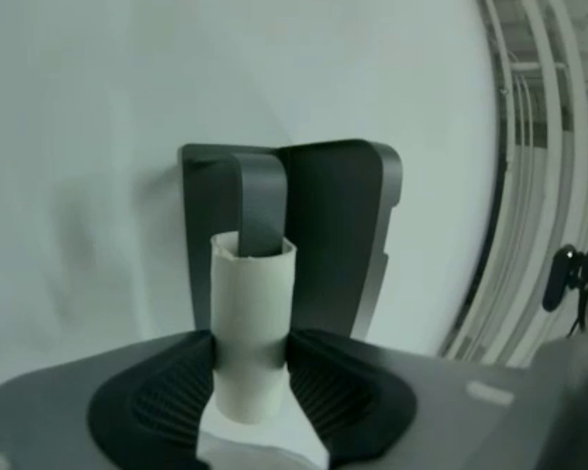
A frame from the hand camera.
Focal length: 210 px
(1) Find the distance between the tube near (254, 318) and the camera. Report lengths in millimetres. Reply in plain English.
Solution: The range from the camera to the tube near (254, 318) is 80 millimeters.
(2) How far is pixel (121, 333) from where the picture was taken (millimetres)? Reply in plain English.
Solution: The camera is separated from pixel (121, 333) by 108 millimeters.
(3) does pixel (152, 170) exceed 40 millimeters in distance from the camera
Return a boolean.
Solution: True
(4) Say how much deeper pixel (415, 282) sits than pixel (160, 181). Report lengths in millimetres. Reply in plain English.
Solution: Behind pixel (160, 181), at a greater camera distance, sits pixel (415, 282), by 188 millimeters.
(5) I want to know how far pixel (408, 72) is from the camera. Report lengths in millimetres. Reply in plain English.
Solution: The estimated depth of pixel (408, 72) from the camera is 201 millimeters.
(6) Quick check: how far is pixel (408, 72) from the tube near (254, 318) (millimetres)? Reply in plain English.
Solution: distance from pixel (408, 72) to the tube near (254, 318) is roughly 288 millimeters
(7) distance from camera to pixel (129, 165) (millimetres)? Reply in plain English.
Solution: The camera sees pixel (129, 165) at a depth of 92 millimeters.
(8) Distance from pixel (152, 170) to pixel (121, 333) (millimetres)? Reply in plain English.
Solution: Between pixel (121, 333) and pixel (152, 170), the distance is 114 millimeters.
